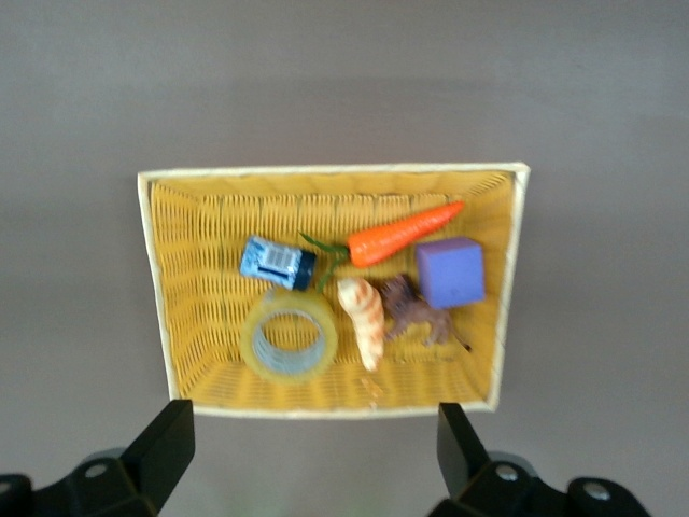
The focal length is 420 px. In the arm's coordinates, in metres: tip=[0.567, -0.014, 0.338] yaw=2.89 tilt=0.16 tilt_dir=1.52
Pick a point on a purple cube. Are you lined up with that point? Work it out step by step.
Purple cube: at (450, 263)
Spot straight below the gripper: (325, 235)
Error right in the image ~ 0.132 m
Error up in the image ~ -0.020 m
Image right, in the arm's axes = (cos(yaw), sin(yaw)) = (cos(2.89), sin(2.89)) = (-0.969, 0.249)
Image up, in the arm's axes = (-sin(yaw), cos(yaw)) = (-0.249, -0.969)
Move = error right * image right + error up * image up = 0.132 * (-0.969, 0.249) + (-0.020) * (-0.249, -0.969) = (-0.123, 0.052) m
Goal = tip + move = (0.567, -0.014) + (-0.123, 0.052) = (0.444, 0.038) m
Distance to move = sqrt((-0.123)**2 + 0.052**2) = 0.134 m
Lined up (within 0.02 m)? 0.134 >= 0.02, so no
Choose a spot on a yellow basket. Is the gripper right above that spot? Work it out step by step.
Yellow basket: at (199, 214)
Spot straight below the gripper: (325, 235)
Error right in the image ~ -0.140 m
Error up in the image ~ 0.028 m
Image right, in the arm's axes = (cos(yaw), sin(yaw)) = (cos(2.89), sin(2.89)) = (-0.969, 0.249)
Image up, in the arm's axes = (-sin(yaw), cos(yaw)) = (-0.249, -0.969)
Move = error right * image right + error up * image up = -0.140 * (-0.969, 0.249) + 0.028 * (-0.249, -0.969) = (0.129, -0.062) m
Goal = tip + move = (0.567, -0.014) + (0.129, -0.062) = (0.696, -0.076) m
Distance to move = sqrt(0.129**2 + (-0.062)**2) = 0.143 m
Lined up (within 0.02 m)? 0.143 >= 0.02, so no
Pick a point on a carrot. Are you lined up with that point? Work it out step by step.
Carrot: at (371, 245)
Spot straight below the gripper: (325, 235)
Error right in the image ~ 0.052 m
Error up in the image ~ -0.004 m
Image right, in the arm's axes = (cos(yaw), sin(yaw)) = (cos(2.89), sin(2.89)) = (-0.969, 0.249)
Image up, in the arm's axes = (-sin(yaw), cos(yaw)) = (-0.249, -0.969)
Move = error right * image right + error up * image up = 0.052 * (-0.969, 0.249) + (-0.004) * (-0.249, -0.969) = (-0.049, 0.017) m
Goal = tip + move = (0.567, -0.014) + (-0.049, 0.017) = (0.518, 0.003) m
Distance to move = sqrt((-0.049)**2 + 0.017**2) = 0.052 m
Lined up (within 0.02 m)? 0.052 >= 0.02, so no
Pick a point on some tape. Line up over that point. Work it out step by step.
Tape: at (287, 366)
Spot straight below the gripper: (325, 235)
Error right in the image ~ -0.048 m
Error up in the image ~ -0.152 m
Image right, in the arm's axes = (cos(yaw), sin(yaw)) = (cos(2.89), sin(2.89)) = (-0.969, 0.249)
Image up, in the arm's axes = (-sin(yaw), cos(yaw)) = (-0.249, -0.969)
Move = error right * image right + error up * image up = -0.048 * (-0.969, 0.249) + (-0.152) * (-0.249, -0.969) = (0.084, 0.135) m
Goal = tip + move = (0.567, -0.014) + (0.084, 0.135) = (0.651, 0.121) m
Distance to move = sqrt(0.084**2 + 0.135**2) = 0.159 m
Already lined up (within 0.02 m)? 0.159 >= 0.02, so no
